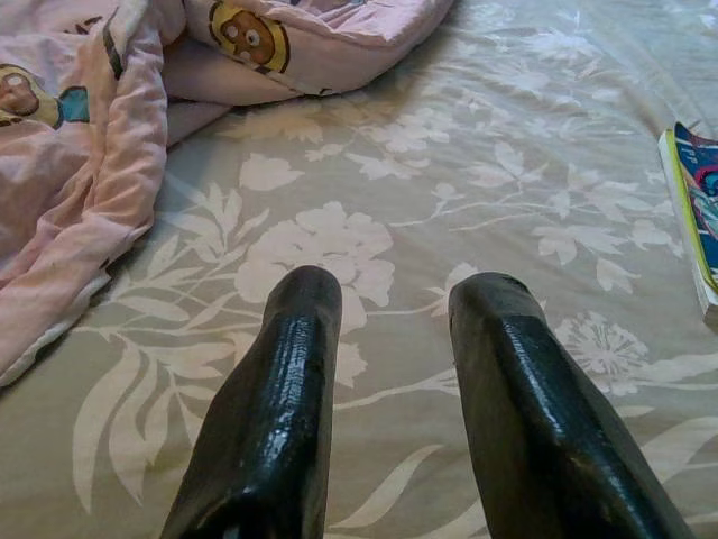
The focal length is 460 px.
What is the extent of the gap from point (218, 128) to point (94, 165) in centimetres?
11.7

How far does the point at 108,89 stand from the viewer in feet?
1.048

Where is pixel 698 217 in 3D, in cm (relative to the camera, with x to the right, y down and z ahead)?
(24.1, -3.7, 31.8)

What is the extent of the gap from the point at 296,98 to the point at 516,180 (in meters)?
0.220

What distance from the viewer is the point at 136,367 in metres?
0.250

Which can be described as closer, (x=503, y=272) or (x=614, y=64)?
(x=503, y=272)

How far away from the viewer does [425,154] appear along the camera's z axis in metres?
0.385

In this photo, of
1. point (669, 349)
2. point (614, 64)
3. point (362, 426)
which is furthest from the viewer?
point (614, 64)

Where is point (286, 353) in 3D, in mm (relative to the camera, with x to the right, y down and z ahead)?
(-11, 13, 67)

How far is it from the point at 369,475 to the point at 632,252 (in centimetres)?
24.0

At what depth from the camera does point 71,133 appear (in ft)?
1.049

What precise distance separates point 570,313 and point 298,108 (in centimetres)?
29.7

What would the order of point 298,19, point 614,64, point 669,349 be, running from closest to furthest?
point 669,349
point 298,19
point 614,64

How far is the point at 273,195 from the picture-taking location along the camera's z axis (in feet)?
1.128

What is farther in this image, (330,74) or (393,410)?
(330,74)

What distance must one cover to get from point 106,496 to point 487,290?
217mm

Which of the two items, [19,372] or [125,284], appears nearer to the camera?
[19,372]

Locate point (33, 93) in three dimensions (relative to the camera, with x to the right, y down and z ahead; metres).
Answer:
(-0.246, -0.131, 0.332)

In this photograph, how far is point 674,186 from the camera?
0.352 meters

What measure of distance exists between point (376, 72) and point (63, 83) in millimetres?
267

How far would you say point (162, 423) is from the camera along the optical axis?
0.231 m

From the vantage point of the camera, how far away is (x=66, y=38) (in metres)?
0.373

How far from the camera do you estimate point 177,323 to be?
269 mm
